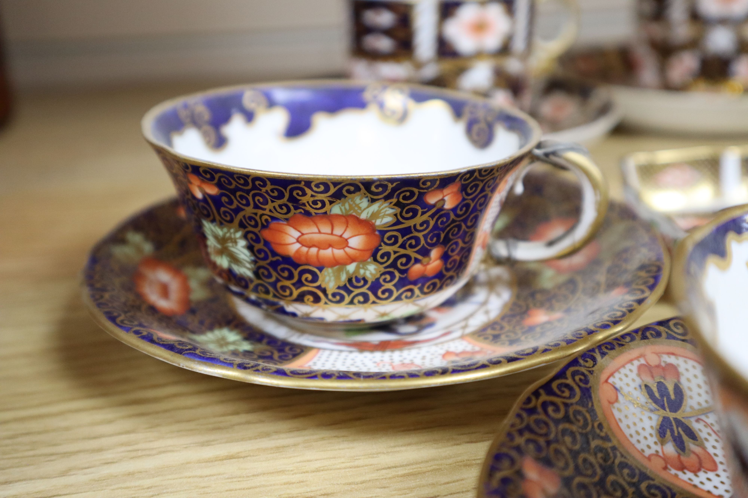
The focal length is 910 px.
the saucer @ (388, 355) or the surface at (396, 141) farther away ... surface at (396, 141)
the surface at (334, 127) z distance from camera (centimetres) ... 28
distance from the saucer @ (388, 355) to the surface at (396, 141) (centimetres) ... 9
the surface at (6, 359) camera range (centimetres) ... 22
the surface at (321, 265) camera range (centimetres) ... 21
measured distance the surface at (6, 359) to the surface at (334, 127) (centimetres) ... 11
